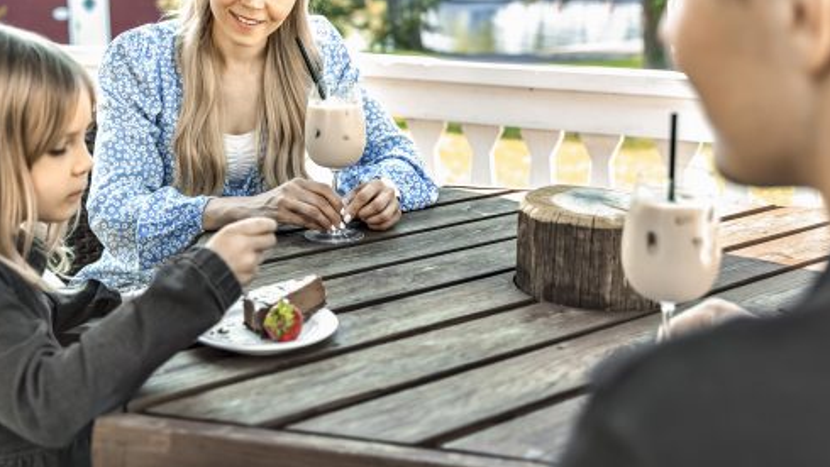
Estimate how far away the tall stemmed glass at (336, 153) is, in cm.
228.5
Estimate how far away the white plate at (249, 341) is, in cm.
155.0
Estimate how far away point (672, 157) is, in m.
1.423
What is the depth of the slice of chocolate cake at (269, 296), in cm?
160.8
